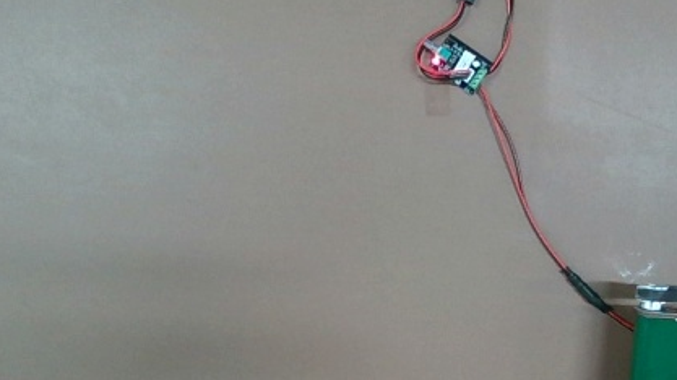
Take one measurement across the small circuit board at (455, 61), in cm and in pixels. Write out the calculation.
True span ~ 4.8 cm
Edges: (439, 50), (482, 79)
Apparent span = sqrt((482 - 439)**2 + (79 - 50)**2) = 52 px
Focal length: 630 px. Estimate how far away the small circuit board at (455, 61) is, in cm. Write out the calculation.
Distance = focal length * true span / apparent span = 630 * 4.8 / 52 = 58.2 cm
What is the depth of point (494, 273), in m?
0.609
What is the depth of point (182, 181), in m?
0.594
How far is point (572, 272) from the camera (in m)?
0.608
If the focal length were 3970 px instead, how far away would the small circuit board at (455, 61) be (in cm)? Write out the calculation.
Distance = focal length * true span / apparent span = 3970 * 4.8 / 52 = 366.5 cm
